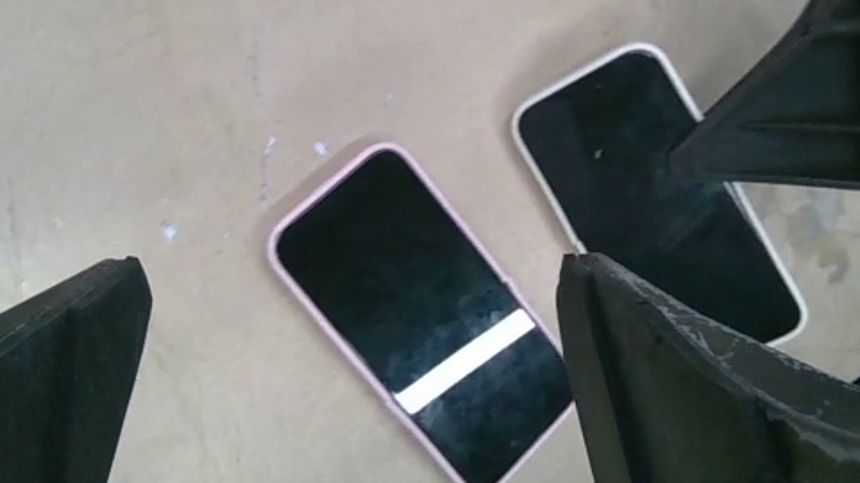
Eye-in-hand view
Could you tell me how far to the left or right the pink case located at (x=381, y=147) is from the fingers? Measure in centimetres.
right by 0.2

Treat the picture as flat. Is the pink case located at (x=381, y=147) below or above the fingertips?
above

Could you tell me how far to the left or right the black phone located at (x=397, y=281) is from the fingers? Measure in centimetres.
right by 0.9

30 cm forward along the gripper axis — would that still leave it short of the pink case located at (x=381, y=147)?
no

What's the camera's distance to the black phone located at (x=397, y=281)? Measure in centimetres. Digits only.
32.4

